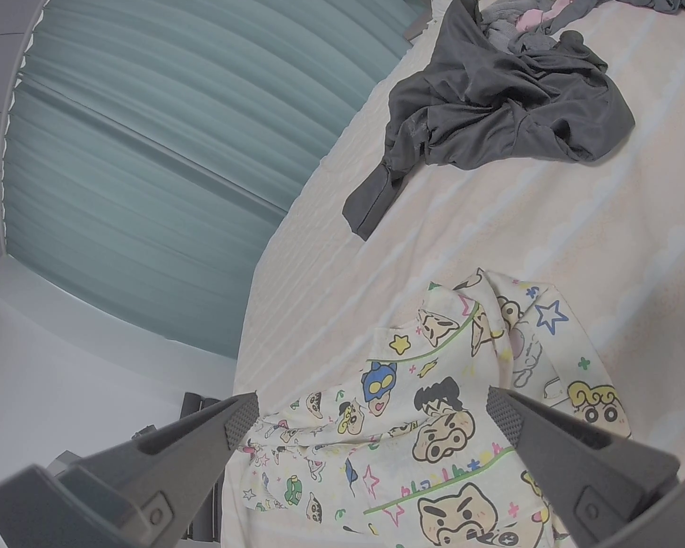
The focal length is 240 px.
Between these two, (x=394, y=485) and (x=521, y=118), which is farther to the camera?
(x=521, y=118)

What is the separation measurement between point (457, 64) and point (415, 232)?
0.738ft

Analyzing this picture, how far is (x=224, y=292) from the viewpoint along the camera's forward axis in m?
1.947

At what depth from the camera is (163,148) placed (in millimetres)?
1199

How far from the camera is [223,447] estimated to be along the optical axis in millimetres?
67

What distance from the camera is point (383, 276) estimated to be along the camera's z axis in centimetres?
33.6

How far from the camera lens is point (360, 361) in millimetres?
302

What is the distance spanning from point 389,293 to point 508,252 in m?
0.155

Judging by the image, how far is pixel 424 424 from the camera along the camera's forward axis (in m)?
0.172

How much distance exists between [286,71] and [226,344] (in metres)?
2.365

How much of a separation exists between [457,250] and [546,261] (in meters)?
0.093

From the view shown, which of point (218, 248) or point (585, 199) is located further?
point (218, 248)

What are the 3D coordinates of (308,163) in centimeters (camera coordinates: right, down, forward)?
(-21.5, -67.0, 141.2)

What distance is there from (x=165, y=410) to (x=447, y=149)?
2498 mm

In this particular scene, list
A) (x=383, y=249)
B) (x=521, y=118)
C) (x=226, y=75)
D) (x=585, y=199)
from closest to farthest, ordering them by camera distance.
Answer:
(x=585, y=199) < (x=521, y=118) < (x=383, y=249) < (x=226, y=75)

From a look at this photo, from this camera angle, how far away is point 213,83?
105.1cm

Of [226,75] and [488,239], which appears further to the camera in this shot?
[226,75]

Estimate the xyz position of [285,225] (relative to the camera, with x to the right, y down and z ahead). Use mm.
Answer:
(-281, -236, 1186)

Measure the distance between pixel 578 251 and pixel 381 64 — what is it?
1.548 m

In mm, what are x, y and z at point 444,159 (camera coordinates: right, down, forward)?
(136, -155, 293)

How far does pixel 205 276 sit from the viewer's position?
182.0cm

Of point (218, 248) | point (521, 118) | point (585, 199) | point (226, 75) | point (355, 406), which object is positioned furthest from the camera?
point (218, 248)

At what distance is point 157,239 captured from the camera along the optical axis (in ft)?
5.055
